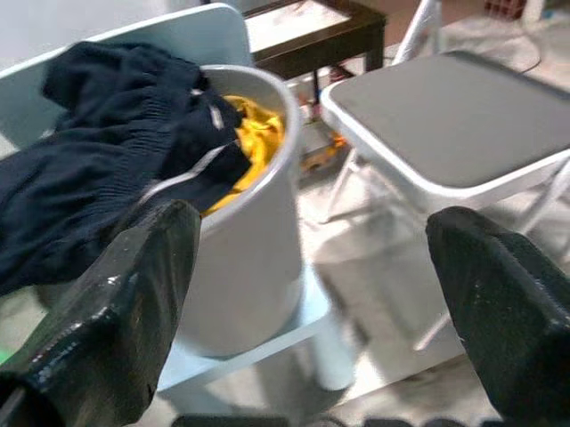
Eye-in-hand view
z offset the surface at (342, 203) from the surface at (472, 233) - 1.00 metres
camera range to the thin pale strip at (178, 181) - 0.34 metres
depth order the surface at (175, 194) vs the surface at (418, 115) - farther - the surface at (418, 115)
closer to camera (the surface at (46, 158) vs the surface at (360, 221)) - the surface at (46, 158)
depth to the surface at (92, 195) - 0.29 metres
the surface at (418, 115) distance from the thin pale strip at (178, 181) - 0.45 metres
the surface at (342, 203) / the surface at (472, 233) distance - 1.01 metres
